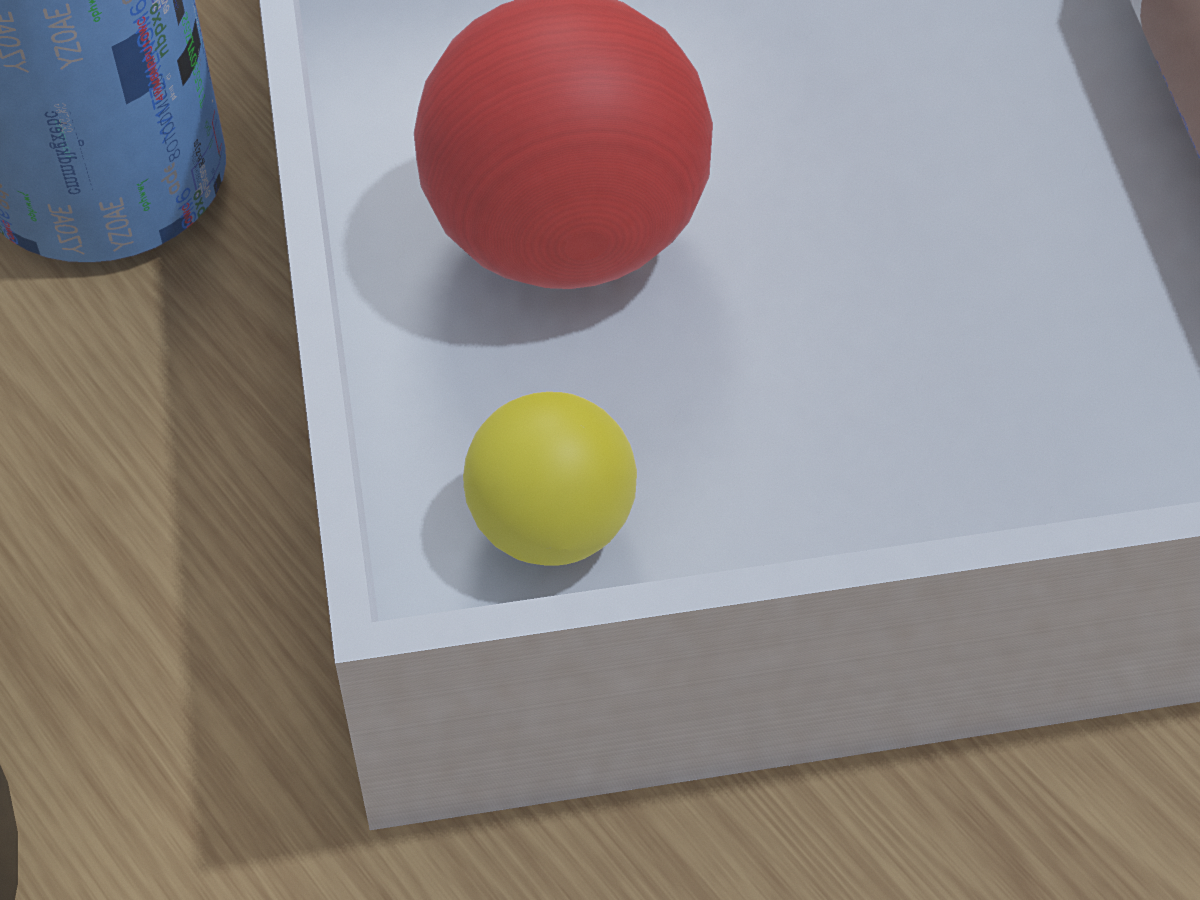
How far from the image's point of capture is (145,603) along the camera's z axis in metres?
0.496

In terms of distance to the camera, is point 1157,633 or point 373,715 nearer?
point 373,715

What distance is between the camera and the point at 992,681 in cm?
45.6

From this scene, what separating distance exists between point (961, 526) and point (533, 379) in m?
0.111

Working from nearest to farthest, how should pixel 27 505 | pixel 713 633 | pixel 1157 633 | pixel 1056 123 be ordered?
pixel 713 633 → pixel 1157 633 → pixel 27 505 → pixel 1056 123

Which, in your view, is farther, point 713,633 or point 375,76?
point 375,76

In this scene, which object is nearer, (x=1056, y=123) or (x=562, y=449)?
(x=562, y=449)

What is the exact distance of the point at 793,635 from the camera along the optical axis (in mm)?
424

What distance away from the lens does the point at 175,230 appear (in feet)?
1.803

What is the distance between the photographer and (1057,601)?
16.96 inches

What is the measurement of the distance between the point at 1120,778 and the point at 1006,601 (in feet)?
0.228

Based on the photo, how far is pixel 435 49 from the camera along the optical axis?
23.37 inches

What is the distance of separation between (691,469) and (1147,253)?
137mm

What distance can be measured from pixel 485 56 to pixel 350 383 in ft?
0.290

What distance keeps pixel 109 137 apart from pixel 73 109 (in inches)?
0.53

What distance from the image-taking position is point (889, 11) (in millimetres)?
602

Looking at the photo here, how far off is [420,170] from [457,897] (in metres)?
0.175

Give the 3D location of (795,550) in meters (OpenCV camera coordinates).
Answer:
(0.046, 0.024, 0.501)

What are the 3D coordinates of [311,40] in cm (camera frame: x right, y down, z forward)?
(-8.0, -11.4, 59.5)

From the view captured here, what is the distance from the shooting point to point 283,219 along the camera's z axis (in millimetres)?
562

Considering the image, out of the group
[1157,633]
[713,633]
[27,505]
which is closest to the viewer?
[713,633]

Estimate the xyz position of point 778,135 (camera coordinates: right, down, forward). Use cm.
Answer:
(4.8, -8.5, 57.6)

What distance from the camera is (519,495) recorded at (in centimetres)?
47.0
